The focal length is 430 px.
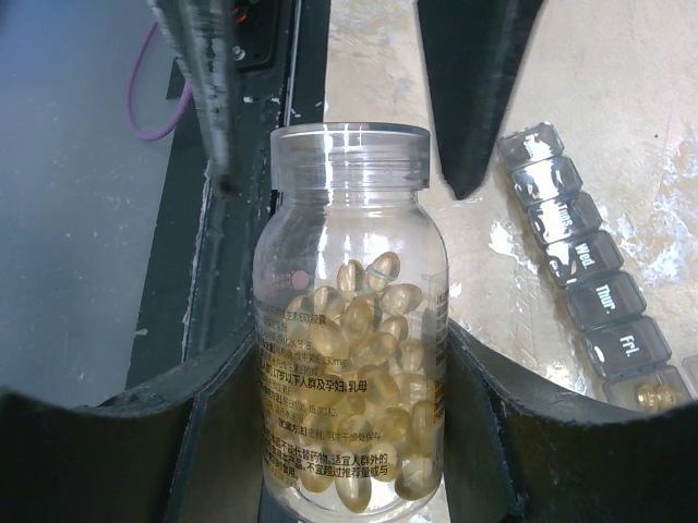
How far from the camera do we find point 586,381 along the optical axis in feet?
0.857

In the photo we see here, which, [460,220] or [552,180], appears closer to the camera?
[552,180]

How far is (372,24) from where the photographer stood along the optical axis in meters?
0.395

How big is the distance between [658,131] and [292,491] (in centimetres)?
33.1

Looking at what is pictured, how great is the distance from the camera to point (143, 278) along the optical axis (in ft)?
1.207

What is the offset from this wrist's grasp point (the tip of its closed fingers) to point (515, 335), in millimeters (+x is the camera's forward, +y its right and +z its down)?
(131, 105, 26)

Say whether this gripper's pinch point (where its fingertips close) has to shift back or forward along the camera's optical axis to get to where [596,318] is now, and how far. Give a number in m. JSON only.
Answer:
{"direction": "forward", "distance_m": 0.100}

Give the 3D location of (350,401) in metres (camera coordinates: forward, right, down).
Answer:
(0.095, -0.002, 0.030)

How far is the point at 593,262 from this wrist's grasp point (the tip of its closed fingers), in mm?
183

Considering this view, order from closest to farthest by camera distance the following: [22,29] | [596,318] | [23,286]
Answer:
[596,318]
[23,286]
[22,29]

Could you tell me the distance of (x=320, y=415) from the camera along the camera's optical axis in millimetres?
96

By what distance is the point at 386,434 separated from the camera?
98 millimetres

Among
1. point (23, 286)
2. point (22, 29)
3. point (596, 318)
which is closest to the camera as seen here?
point (596, 318)

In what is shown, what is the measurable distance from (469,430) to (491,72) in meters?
0.079

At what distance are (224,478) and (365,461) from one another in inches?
1.24

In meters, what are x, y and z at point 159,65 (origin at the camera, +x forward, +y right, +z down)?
(0.448, -0.209, -0.213)

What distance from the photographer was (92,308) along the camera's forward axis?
14.68 inches

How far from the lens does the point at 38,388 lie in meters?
0.361

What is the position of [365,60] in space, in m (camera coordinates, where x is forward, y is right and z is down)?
(0.384, 0.007, -0.187)

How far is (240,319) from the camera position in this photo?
33.5 cm

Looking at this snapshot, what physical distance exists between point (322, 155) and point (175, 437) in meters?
0.059

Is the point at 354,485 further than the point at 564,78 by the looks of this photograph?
No

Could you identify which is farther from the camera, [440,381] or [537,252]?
[537,252]

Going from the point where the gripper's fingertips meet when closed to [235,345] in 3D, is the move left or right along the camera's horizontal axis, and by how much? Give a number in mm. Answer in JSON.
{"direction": "left", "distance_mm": 29}

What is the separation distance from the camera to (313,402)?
0.096 metres

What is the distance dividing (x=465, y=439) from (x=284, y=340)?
0.153 ft

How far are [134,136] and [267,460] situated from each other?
1.361ft
